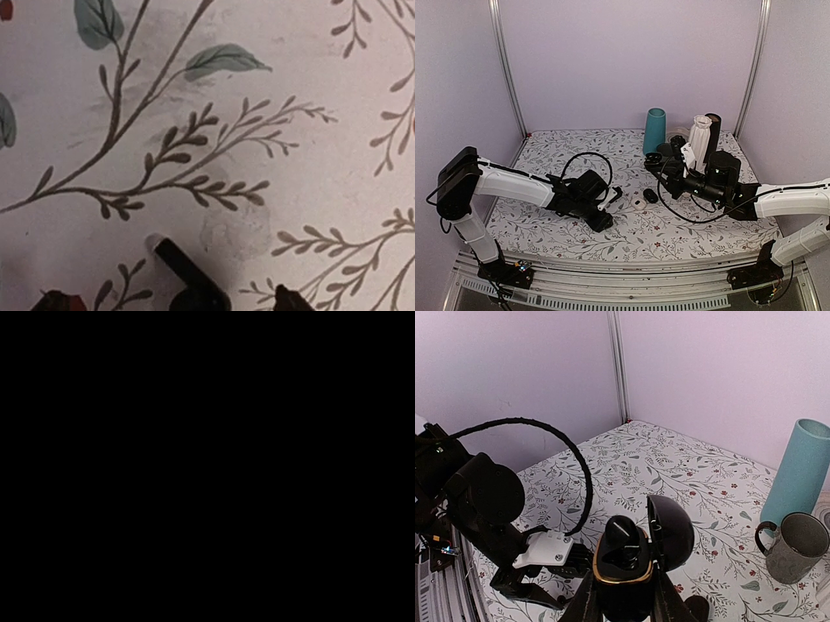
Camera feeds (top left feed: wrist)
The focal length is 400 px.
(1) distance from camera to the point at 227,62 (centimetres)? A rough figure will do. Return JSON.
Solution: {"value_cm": 12}
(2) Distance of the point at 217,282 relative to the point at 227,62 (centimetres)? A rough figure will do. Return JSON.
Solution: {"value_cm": 7}
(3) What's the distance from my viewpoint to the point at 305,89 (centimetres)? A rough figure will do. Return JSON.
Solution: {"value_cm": 12}
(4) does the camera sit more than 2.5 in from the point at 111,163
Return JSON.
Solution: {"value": true}
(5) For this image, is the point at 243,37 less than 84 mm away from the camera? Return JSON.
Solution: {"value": false}
